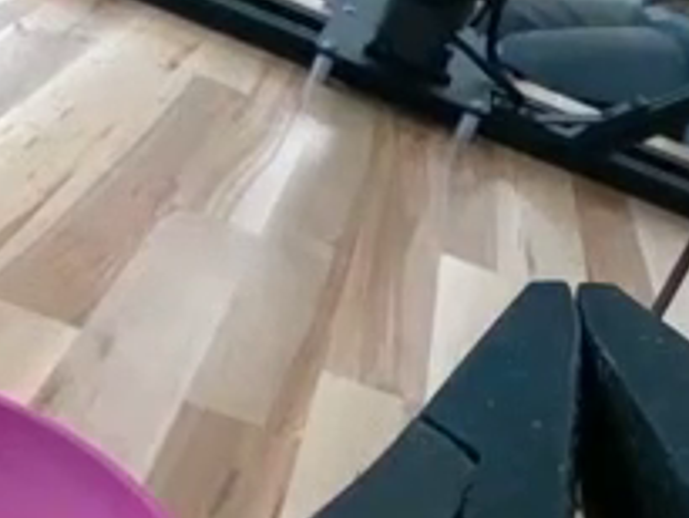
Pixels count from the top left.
[INFO] farther item, the point at <89, 516> vs the point at <220, 243>: the point at <220, 243>
[INFO] the point at <616, 11>–the point at <68, 8> distance: 67.1 inches
[INFO] the point at <25, 371> depth beyond the point at <610, 327>: 11.9 inches
[INFO] depth reading for the point at <408, 146>: 27.7 inches
[INFO] distance the point at <220, 243> to the point at <408, 146>: 8.8 inches
[INFO] distance between the point at <610, 327> and the point at <25, 371>: 13.0 inches
[INFO] which farther the point at <68, 8> vs the point at <616, 11>: the point at <616, 11>
